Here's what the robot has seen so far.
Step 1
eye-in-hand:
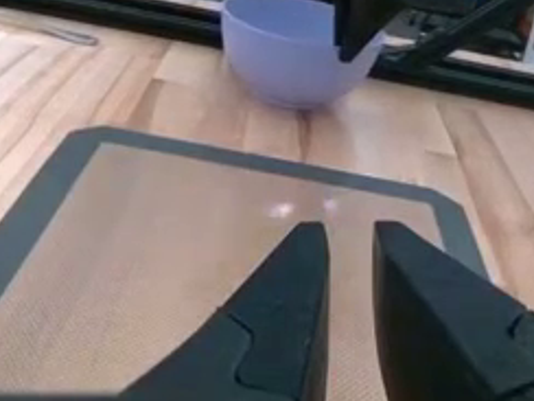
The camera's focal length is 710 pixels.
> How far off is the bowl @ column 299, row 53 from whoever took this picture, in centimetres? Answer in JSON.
{"estimate_cm": 58.8}
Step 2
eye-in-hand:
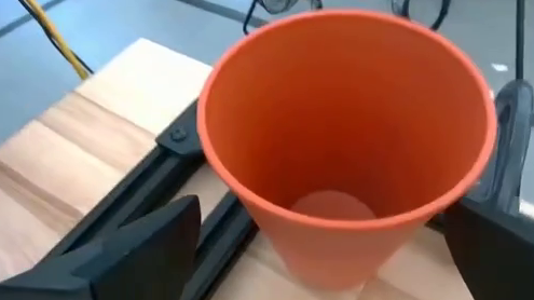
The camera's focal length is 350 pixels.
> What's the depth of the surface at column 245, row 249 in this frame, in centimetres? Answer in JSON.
{"estimate_cm": 18.3}
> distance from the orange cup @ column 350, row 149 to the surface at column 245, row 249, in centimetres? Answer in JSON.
{"estimate_cm": 7.9}
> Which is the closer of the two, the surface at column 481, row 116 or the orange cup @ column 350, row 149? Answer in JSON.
{"estimate": "surface at column 481, row 116"}
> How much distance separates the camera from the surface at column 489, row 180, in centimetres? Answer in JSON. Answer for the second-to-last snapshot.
{"estimate_cm": 58.1}
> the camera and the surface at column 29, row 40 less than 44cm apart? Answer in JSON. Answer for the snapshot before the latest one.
{"estimate": false}
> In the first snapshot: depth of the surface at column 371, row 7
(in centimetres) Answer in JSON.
{"estimate_cm": 53.0}
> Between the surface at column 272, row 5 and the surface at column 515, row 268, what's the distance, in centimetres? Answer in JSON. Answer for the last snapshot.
{"estimate_cm": 155.7}
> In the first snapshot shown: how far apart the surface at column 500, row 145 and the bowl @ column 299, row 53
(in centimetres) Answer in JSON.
{"estimate_cm": 21.4}
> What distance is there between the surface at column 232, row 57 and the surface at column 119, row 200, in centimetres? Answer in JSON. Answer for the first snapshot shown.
{"estimate_cm": 22.4}
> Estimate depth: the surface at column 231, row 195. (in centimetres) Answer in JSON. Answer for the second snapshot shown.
{"estimate_cm": 18.3}
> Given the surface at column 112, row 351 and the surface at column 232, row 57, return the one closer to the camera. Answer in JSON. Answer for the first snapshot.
{"estimate": "surface at column 112, row 351"}
